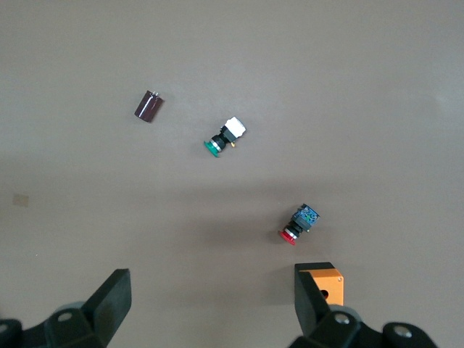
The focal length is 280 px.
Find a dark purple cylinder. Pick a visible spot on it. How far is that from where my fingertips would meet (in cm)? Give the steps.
Where the fingertips would meet: at (215, 277), depth ≈ 16.4 cm
Dark purple cylinder: at (150, 106), depth ≈ 51.0 cm
Forward = object depth - fingertip depth = 51.0 - 16.4 = 34.6 cm
Right of the fingertips ≈ -14.1 cm
Down from the fingertips ≈ -18.4 cm
Distance = √(forward² + right² + down²) = √(34.6² + (-14.1)² + (-18.4)²) = 41.6 cm
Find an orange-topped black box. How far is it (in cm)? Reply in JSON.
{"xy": [328, 285], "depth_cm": 51.7}
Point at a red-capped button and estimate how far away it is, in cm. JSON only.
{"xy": [299, 225], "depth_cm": 54.3}
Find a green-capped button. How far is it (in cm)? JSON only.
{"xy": [223, 138], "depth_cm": 52.1}
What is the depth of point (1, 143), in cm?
53.7
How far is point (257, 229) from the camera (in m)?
0.566
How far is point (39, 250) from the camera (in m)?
0.565
